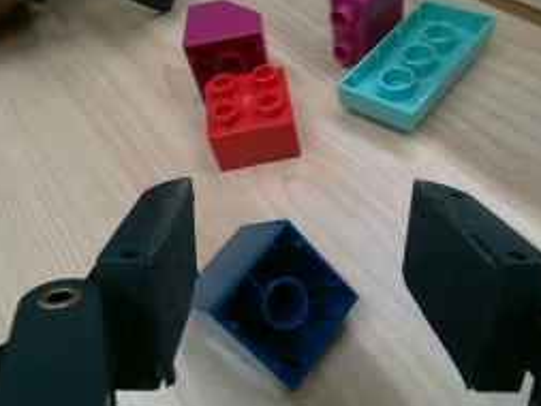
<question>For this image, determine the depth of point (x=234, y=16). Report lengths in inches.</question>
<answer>Depth: 7.2 in.</answer>
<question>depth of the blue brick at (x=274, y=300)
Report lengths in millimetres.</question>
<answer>I'd estimate 125 mm.</answer>
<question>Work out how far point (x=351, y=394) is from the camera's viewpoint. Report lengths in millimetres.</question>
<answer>Roughly 122 mm.</answer>
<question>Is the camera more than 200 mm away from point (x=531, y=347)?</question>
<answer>No</answer>
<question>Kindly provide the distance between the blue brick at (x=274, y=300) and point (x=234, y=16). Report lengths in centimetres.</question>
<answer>About 11.7 cm, straight-line.</answer>
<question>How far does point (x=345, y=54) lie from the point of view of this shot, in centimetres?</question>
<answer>Around 19.8 cm.</answer>
